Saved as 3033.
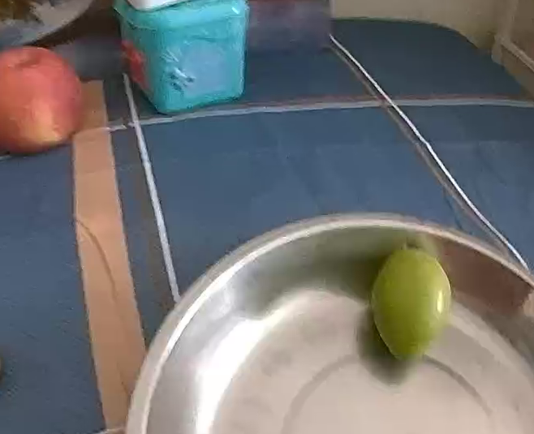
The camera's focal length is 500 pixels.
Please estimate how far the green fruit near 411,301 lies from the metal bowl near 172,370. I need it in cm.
around 11.1 centimeters

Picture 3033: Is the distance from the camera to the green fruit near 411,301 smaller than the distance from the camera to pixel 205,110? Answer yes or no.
yes

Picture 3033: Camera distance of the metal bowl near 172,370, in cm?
around 18.8 centimeters

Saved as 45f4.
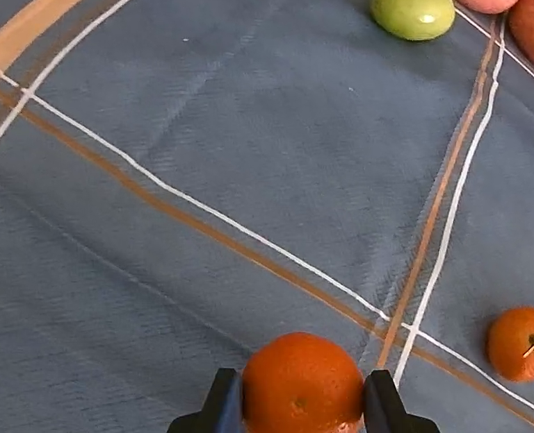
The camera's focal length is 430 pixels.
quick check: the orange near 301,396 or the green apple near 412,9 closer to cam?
the orange

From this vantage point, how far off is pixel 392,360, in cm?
around 16.6 centimeters

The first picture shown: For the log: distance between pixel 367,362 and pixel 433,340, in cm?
around 3.4 centimeters

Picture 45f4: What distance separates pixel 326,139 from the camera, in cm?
around 19.1 centimeters

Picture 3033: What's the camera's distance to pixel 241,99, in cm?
around 37.5 centimeters

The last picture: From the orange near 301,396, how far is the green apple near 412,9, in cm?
around 20.2 centimeters

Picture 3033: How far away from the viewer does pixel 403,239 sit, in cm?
around 25.0 centimeters

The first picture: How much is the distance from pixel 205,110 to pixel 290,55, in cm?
around 12.3 centimeters

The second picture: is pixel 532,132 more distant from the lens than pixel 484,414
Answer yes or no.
yes

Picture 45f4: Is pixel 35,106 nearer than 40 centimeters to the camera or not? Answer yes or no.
yes

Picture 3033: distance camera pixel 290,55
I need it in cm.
around 43.8 centimeters

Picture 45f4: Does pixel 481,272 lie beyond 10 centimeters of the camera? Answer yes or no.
yes

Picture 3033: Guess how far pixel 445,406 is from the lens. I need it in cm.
around 21.4 centimeters

